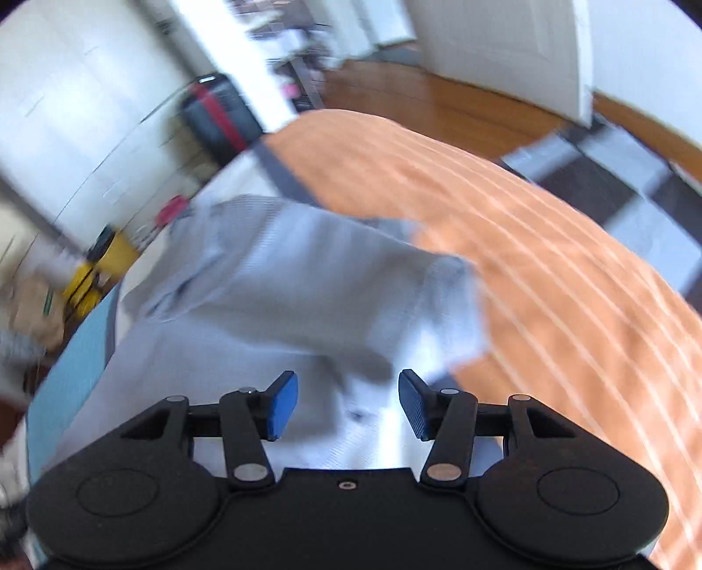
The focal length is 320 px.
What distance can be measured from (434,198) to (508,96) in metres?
1.252

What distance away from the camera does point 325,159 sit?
1.174ft

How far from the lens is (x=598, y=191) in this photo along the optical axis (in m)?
0.677

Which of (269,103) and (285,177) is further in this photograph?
(269,103)

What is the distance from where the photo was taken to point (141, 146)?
1.377m

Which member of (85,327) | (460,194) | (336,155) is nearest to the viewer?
(460,194)

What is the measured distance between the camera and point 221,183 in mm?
451

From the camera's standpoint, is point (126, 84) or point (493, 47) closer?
point (493, 47)

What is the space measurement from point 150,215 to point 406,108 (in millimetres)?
1490

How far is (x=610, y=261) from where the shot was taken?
0.190 meters

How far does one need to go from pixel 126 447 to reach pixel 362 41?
2756mm

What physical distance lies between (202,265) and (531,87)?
1.303 m

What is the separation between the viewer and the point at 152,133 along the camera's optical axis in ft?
4.526

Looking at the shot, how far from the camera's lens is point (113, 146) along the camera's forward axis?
1267mm

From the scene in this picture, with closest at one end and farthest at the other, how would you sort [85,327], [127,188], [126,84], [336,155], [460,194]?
1. [460,194]
2. [336,155]
3. [85,327]
4. [126,84]
5. [127,188]

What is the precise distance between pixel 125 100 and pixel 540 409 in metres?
1.963

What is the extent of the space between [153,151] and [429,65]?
1541mm

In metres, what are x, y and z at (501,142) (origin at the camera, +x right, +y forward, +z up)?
(0.518, 0.920, 0.537)

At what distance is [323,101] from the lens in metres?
1.666

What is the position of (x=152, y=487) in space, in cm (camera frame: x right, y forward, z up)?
(-3.6, 4.5, -3.4)

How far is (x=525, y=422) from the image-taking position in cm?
7.2

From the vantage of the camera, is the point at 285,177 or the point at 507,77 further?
the point at 507,77

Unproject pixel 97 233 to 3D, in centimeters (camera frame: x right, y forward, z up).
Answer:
(-141.4, 142.8, 39.1)
